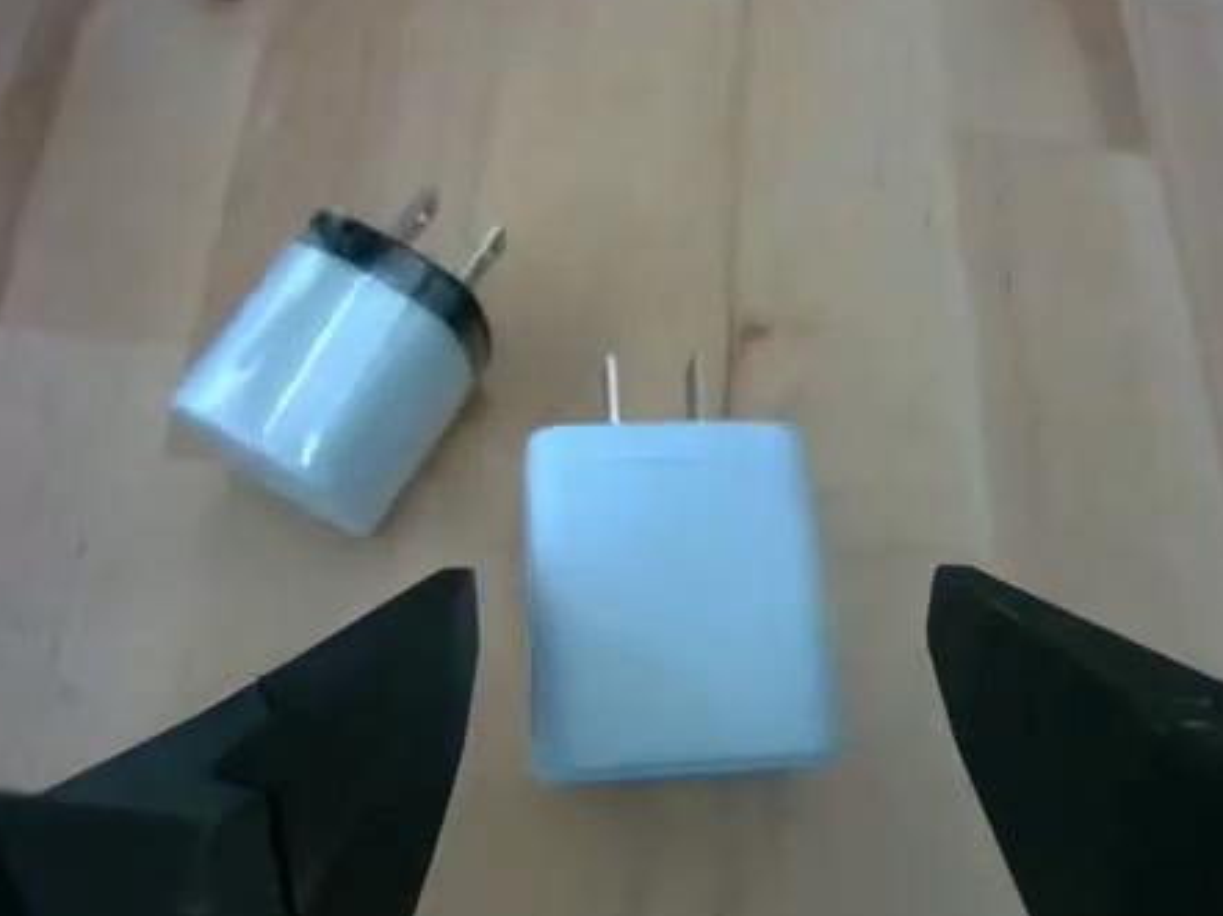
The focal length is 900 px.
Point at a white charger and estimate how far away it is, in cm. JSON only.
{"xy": [679, 621], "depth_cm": 10.7}
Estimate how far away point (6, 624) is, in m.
0.123
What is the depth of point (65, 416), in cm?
13.5
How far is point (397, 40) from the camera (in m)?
0.167
